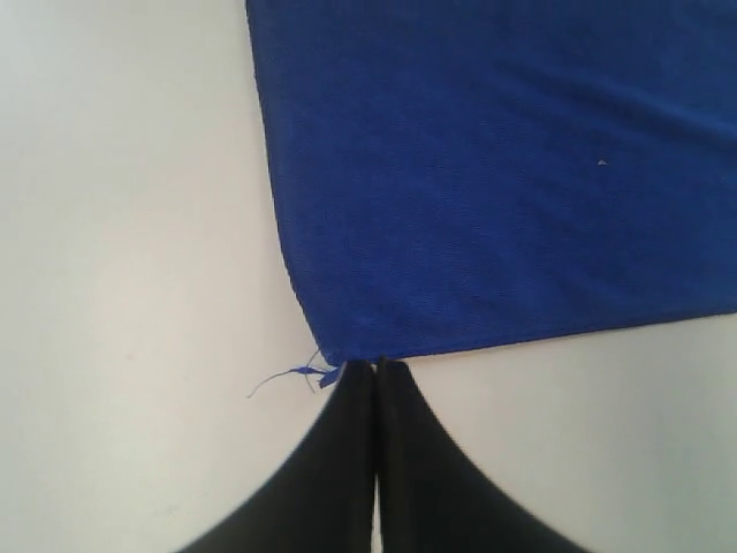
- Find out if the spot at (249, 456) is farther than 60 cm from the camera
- No
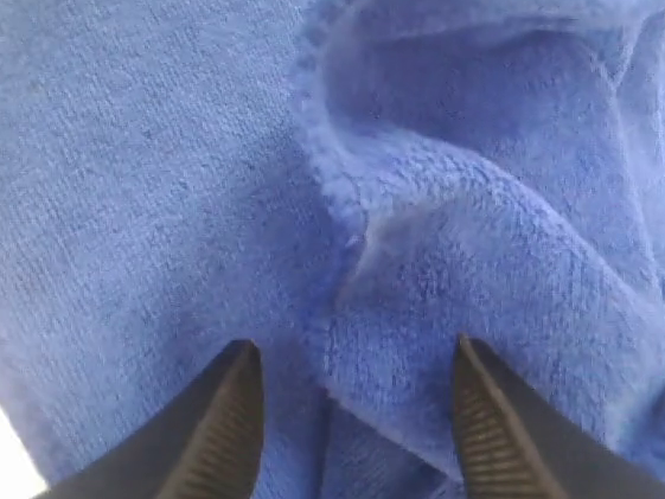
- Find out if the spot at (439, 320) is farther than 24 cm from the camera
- No
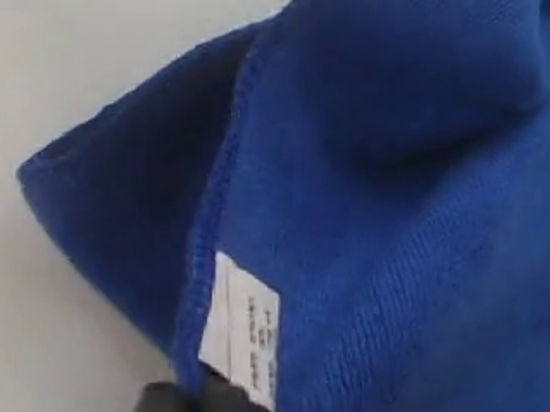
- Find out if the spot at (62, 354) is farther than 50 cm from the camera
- No
